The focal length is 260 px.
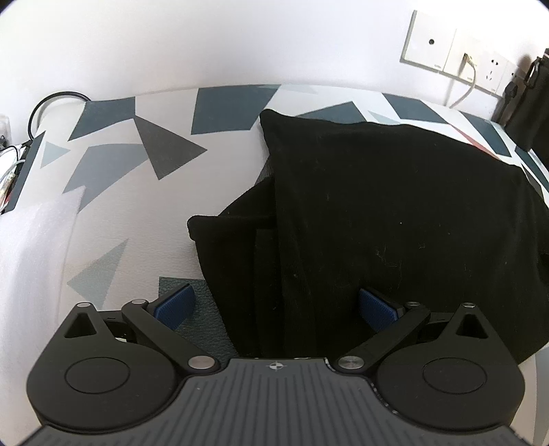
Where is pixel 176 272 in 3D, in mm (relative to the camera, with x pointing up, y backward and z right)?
(-31, -155, -65)

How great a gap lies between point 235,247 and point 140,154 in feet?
0.490

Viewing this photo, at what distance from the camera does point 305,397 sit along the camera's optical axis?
0.046 metres

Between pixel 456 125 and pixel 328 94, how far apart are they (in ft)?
0.717

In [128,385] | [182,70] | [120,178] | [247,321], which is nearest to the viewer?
[128,385]

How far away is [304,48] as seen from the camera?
27.6 cm

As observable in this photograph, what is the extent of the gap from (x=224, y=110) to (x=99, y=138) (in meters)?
0.156

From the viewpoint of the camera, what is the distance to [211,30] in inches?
9.44

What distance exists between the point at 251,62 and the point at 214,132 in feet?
0.434

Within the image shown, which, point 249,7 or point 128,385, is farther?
point 249,7

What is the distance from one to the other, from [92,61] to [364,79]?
0.394 meters

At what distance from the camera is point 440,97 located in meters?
0.342

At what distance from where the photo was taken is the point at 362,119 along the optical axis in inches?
10.78

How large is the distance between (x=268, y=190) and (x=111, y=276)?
0.129 meters

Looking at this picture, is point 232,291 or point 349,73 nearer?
point 232,291

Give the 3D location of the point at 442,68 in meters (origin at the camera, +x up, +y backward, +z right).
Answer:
(0.255, -0.293, 0.272)

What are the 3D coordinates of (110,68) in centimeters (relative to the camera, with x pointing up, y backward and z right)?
(21.2, -24.3, -22.7)

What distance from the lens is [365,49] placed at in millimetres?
279

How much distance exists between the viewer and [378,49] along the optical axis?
0.277 m

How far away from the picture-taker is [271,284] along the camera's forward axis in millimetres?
142

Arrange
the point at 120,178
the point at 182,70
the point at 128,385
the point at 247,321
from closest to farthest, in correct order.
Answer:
the point at 128,385 → the point at 247,321 → the point at 120,178 → the point at 182,70

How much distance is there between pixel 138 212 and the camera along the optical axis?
7.09 inches

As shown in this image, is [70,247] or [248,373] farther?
[70,247]
